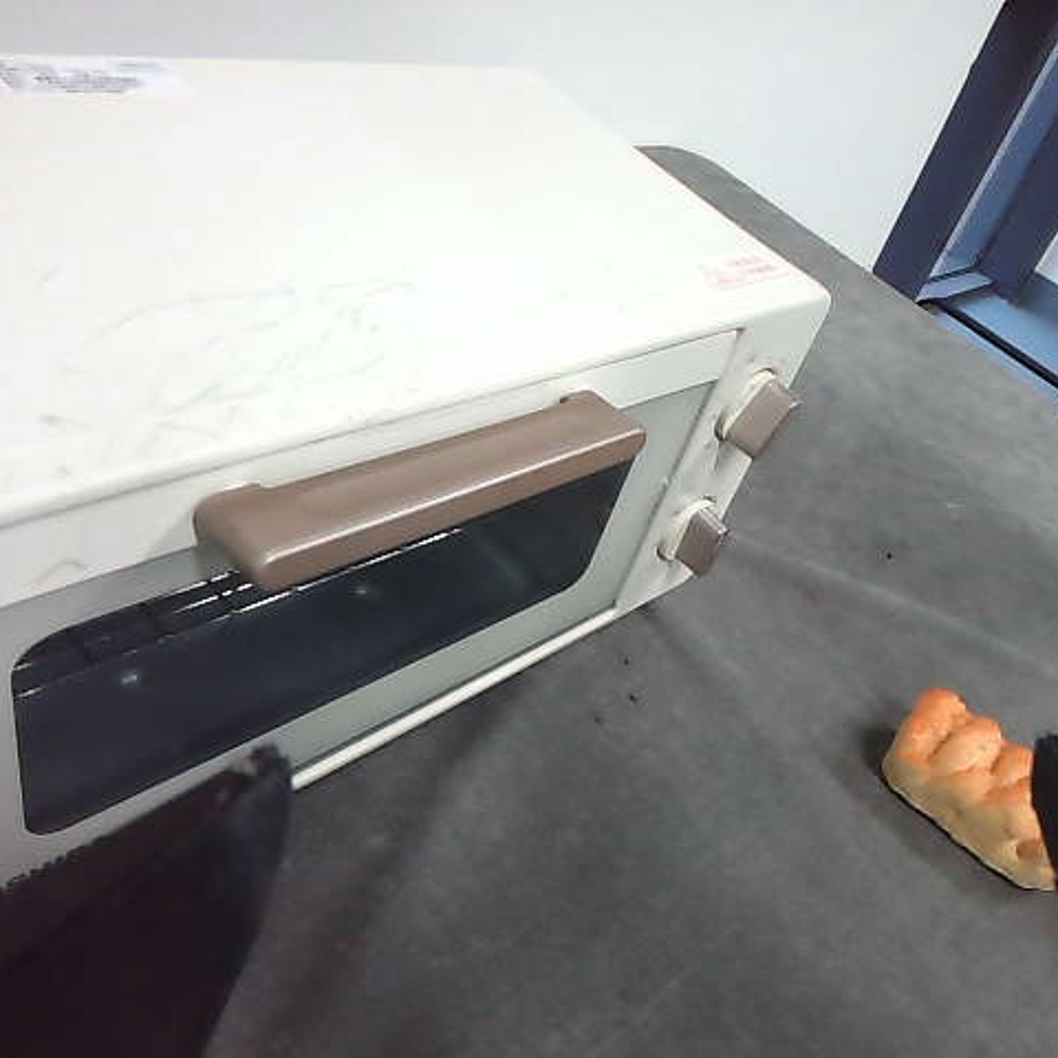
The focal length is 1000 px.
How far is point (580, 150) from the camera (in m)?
0.435
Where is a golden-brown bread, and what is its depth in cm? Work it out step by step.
Position in the image: (968, 783)
Opposite edges: (950, 836), (1024, 746)
Size in pixels = sqrt((1024 - 950)**2 + (836 - 746)**2) = 117 px
True size ~ 5.7 cm
Depth = focal length * true size / size in pixels = 1000 * 5.7 / 117 = 48.7 cm
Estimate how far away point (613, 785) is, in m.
0.449
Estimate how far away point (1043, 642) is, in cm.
65.3
